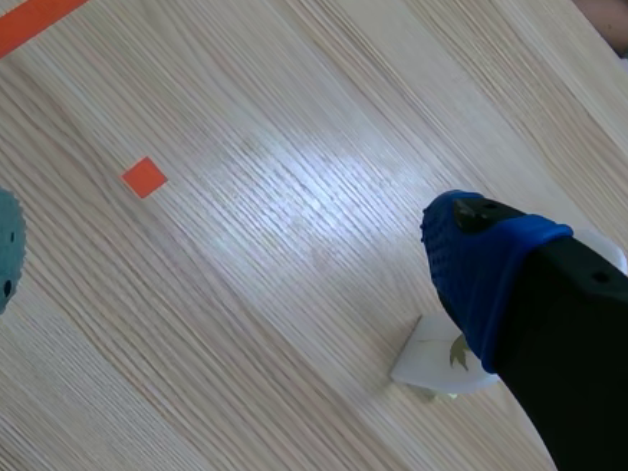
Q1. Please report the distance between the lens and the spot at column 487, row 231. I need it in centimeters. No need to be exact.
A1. About 10 centimeters.

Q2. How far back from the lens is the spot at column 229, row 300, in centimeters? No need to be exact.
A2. About 35 centimeters.

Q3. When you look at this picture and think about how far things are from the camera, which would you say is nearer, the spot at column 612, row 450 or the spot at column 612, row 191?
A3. The spot at column 612, row 450.

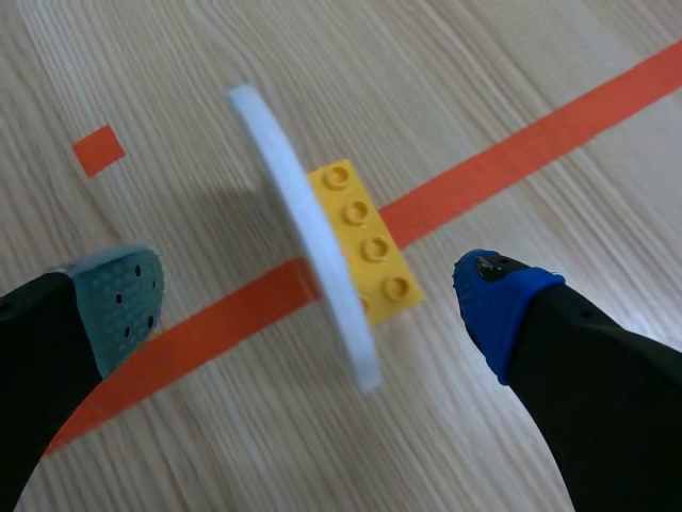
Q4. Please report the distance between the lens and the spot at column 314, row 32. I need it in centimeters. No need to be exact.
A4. About 21 centimeters.

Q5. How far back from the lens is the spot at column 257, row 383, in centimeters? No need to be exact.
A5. About 17 centimeters.

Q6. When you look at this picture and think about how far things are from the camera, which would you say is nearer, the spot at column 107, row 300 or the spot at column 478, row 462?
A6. The spot at column 107, row 300.

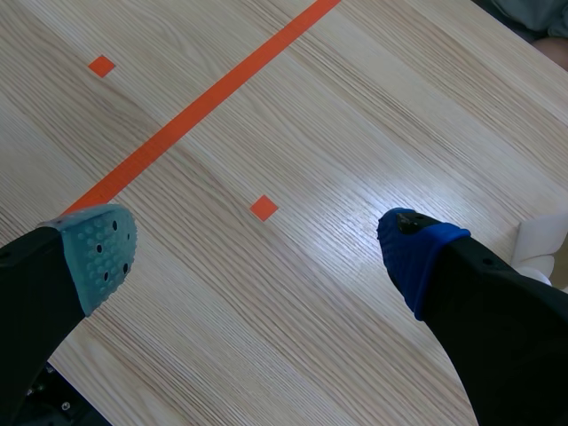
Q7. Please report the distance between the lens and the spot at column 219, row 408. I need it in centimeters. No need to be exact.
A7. About 28 centimeters.

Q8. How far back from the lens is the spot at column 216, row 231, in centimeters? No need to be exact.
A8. About 32 centimeters.

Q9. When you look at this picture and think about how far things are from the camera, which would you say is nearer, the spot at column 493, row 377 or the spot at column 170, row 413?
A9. The spot at column 493, row 377.

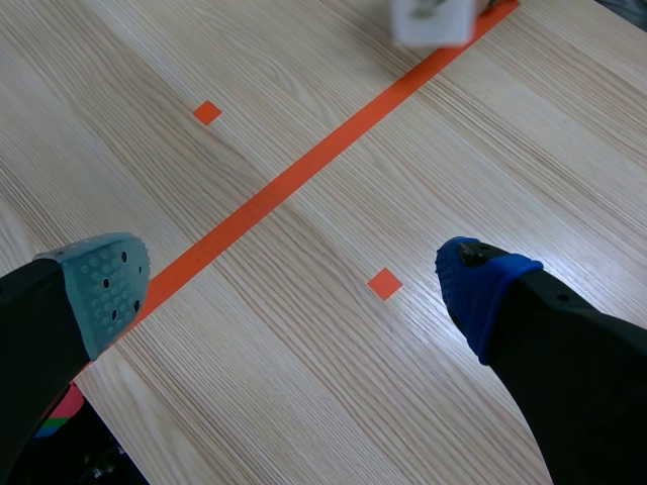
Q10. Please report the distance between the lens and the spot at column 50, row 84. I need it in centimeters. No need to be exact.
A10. About 36 centimeters.

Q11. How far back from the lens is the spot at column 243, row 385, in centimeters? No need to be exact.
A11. About 28 centimeters.

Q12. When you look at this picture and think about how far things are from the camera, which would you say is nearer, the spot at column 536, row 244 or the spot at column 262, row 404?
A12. The spot at column 262, row 404.

